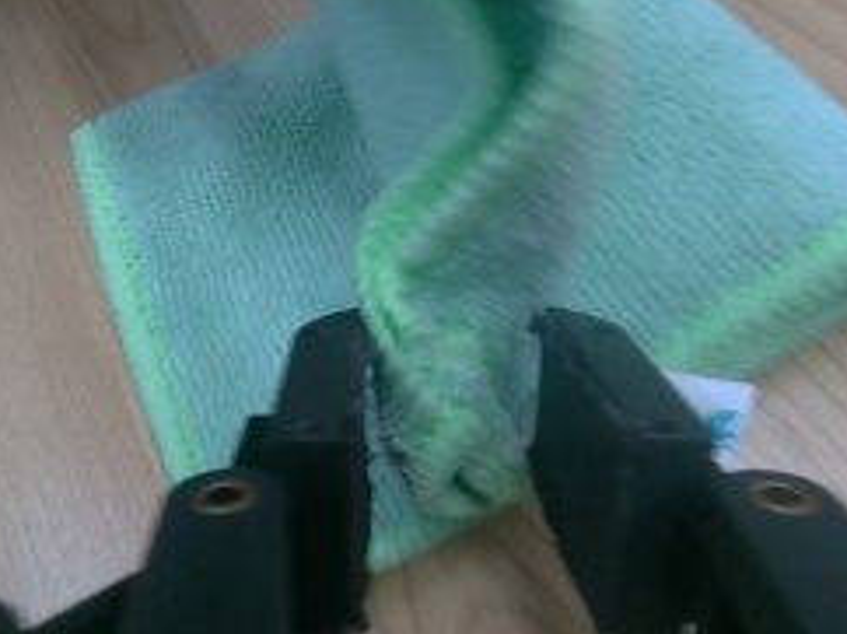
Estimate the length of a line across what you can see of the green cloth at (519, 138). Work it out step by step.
Actual span ≈ 14.0 cm
Endpoints: (128, 350), (735, 22)
Span in the image = √((735 − 128)² + (350 − 22)²) = 690 px
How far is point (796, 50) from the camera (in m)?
0.160
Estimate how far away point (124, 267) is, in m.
0.167
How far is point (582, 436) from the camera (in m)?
0.081
